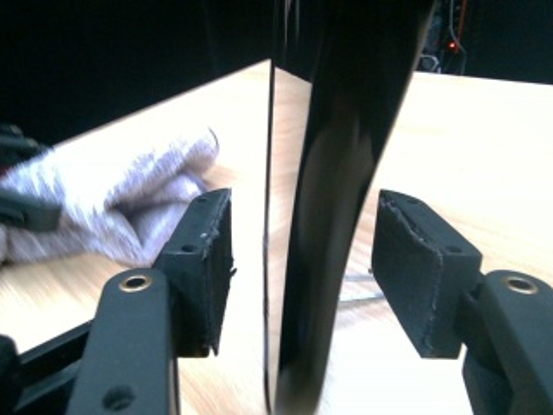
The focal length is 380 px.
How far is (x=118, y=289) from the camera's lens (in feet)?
0.225

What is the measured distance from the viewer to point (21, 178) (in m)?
0.245

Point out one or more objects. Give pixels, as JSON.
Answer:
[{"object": "plate", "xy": [330, 173]}]

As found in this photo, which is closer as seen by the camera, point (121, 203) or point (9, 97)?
point (121, 203)

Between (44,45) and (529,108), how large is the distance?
108.2 centimetres

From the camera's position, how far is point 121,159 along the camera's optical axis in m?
0.244

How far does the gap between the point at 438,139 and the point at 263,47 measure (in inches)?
47.11

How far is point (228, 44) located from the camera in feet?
4.466

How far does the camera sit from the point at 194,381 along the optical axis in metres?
0.187

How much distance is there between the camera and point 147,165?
9.64 inches

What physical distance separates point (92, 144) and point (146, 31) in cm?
86.4

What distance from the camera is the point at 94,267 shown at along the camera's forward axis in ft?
0.877

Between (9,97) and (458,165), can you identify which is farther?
(9,97)

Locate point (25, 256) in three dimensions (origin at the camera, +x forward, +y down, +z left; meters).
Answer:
(0.276, 0.037, 0.188)

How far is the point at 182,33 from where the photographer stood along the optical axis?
124.8cm

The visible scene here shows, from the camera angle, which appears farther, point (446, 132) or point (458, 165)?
point (446, 132)

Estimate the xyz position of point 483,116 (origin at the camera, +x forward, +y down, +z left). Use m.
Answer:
(0.392, -0.095, -0.215)

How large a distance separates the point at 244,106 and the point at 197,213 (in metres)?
0.429
